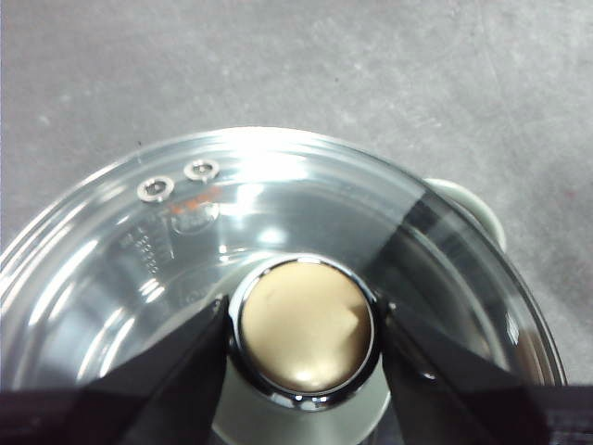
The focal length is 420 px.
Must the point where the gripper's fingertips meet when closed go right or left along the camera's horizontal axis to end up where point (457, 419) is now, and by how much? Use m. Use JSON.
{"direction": "right", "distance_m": 0.027}

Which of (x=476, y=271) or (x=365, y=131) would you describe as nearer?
(x=476, y=271)

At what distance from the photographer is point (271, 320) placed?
0.11m

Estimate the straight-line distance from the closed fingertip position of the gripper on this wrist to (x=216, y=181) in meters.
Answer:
0.11

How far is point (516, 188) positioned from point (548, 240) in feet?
0.20

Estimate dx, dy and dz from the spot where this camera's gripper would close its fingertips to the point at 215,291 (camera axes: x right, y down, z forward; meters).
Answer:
(-0.033, -0.001, 0.028)

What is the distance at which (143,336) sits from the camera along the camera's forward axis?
0.23 meters

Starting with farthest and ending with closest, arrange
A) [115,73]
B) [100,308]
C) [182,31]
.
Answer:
[182,31]
[115,73]
[100,308]

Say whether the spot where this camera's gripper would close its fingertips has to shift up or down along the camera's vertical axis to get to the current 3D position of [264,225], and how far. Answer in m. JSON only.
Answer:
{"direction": "up", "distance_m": 0.025}

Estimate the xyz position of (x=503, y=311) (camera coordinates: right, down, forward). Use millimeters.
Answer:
(99, 43, 208)

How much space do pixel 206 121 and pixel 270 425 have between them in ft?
1.11

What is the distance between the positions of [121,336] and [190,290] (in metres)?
0.04

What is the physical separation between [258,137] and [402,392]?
0.17 metres

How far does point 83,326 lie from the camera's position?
20.1 centimetres

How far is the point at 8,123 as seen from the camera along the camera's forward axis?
0.38 metres

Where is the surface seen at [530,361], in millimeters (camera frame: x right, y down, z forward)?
(104, 63, 195)

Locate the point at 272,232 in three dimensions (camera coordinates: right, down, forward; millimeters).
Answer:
(-18, 5, 241)

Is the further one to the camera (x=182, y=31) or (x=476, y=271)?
(x=182, y=31)

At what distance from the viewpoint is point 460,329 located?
0.729 ft

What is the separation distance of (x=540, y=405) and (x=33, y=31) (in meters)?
0.56

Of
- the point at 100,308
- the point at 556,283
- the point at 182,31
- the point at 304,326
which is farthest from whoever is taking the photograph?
the point at 182,31

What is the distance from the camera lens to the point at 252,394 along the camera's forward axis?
11.7 centimetres

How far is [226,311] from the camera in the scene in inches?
4.63

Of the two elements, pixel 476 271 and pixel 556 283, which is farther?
pixel 556 283

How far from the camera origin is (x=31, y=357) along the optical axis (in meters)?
0.18

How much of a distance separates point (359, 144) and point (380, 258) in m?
0.21

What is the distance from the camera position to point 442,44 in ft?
1.74
